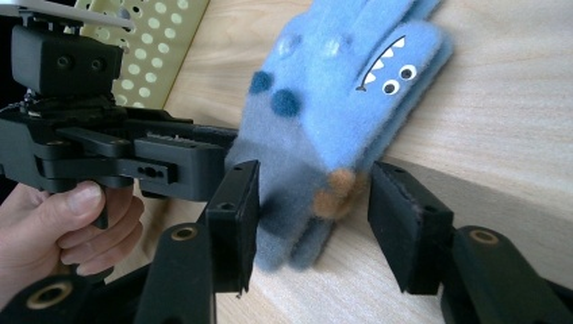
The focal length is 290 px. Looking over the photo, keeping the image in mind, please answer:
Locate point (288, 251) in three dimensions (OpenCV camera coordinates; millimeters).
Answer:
(1, 36, 118)

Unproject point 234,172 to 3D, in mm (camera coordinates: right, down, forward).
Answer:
(-16, 3, 92)

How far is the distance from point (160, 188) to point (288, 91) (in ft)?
0.237

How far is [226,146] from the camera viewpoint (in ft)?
0.520

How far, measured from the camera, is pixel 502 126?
0.090 meters

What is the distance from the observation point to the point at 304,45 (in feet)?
0.435

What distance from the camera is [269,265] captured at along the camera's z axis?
0.119 metres

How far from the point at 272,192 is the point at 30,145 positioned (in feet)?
0.354

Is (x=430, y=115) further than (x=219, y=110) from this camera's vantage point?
No

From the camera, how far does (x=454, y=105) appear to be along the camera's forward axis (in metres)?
0.102

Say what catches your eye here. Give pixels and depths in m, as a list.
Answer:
- glove [338, 115]: 0.115 m

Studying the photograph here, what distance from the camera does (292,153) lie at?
0.124 m

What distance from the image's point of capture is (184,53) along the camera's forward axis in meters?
0.284

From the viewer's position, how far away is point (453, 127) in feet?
0.328

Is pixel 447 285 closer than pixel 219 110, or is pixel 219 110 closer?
pixel 447 285

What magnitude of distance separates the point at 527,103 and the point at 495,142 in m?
0.014

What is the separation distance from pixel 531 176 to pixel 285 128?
8.5 cm

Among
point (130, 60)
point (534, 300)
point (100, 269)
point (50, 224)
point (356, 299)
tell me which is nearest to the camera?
point (534, 300)
